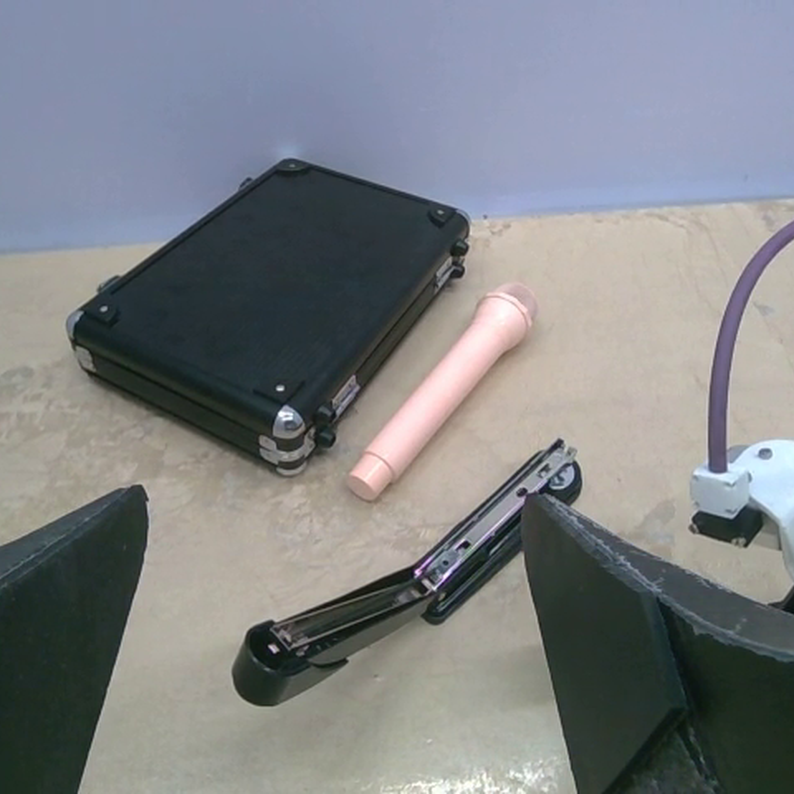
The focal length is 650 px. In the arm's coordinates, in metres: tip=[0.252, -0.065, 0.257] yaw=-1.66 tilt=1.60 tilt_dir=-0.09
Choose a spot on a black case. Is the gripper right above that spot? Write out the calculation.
Black case: at (253, 326)
Where the gripper would land: (347, 784)
Gap right in the picture: about -0.071 m
Gap up in the picture: about 0.278 m
Picture right, in the arm's axes = (cos(yaw), sin(yaw)) = (cos(-1.66), sin(-1.66)) = (-0.089, -0.996)
Picture up, in the arm's axes = (-sin(yaw), cos(yaw)) = (0.996, -0.089)
Move = gap right * picture right + gap up * picture up = -0.071 * (-0.089, -0.996) + 0.278 * (0.996, -0.089) = (0.283, 0.046) m
Goal = tip + move = (0.252, -0.065) + (0.283, 0.046) = (0.535, -0.019) m
Length of the move = sqrt(0.283^2 + 0.046^2) = 0.287 m
Lined up (within 0.02 m)? 0.287 >= 0.02, so no
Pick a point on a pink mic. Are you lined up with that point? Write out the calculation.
Pink mic: at (503, 318)
Where the gripper would land: (347, 784)
Gap right in the picture: about 0.119 m
Gap up in the picture: about 0.317 m
Picture right, in the arm's axes = (cos(yaw), sin(yaw)) = (cos(-1.66), sin(-1.66)) = (-0.089, -0.996)
Picture up, in the arm's axes = (-sin(yaw), cos(yaw)) = (0.996, -0.089)
Move = gap right * picture right + gap up * picture up = 0.119 * (-0.089, -0.996) + 0.317 * (0.996, -0.089) = (0.305, -0.147) m
Goal = tip + move = (0.252, -0.065) + (0.305, -0.147) = (0.557, -0.212) m
Length of the move = sqrt(0.305^2 + (-0.147)^2) = 0.339 m
Lined up (within 0.02 m)? 0.339 >= 0.02, so no
